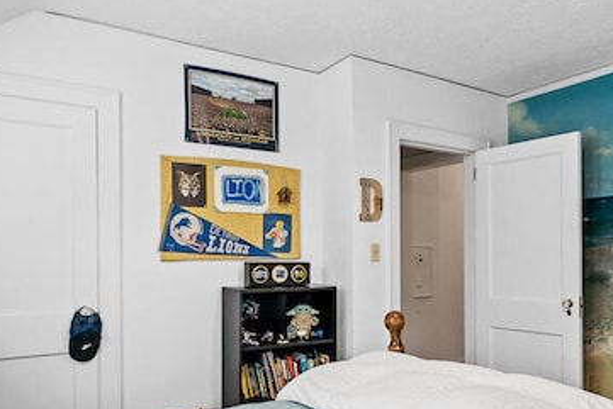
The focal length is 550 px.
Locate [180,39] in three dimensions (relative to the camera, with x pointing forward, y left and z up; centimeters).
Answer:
(317, 68, 89)

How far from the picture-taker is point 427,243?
501 cm

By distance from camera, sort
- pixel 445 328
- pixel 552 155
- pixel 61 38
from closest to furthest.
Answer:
1. pixel 61 38
2. pixel 552 155
3. pixel 445 328

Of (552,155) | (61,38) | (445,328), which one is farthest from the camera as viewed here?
(445,328)

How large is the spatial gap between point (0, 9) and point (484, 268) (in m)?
3.15

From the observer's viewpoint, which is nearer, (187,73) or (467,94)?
(187,73)

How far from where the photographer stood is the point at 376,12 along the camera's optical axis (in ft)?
9.17

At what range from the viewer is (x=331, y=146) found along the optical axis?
139 inches

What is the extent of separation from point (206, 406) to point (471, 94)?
2714mm

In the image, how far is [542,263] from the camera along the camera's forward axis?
11.3ft

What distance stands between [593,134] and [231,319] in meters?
2.57

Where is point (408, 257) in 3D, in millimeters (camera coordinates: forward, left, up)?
(4871, -913, -474)

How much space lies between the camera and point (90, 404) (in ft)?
9.16

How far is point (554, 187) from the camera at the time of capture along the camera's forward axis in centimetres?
343

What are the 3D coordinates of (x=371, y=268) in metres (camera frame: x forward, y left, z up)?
(3.34, -0.40, -0.40)

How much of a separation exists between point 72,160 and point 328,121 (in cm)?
152

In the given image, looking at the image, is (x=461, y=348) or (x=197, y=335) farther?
(x=461, y=348)

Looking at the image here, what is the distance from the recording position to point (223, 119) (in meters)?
3.31

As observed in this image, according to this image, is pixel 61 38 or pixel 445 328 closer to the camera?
pixel 61 38

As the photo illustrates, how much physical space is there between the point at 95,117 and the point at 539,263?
9.02 ft

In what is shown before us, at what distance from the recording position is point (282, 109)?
11.6 feet

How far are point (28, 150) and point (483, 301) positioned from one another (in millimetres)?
2934

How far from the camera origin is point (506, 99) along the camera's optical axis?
13.6 ft
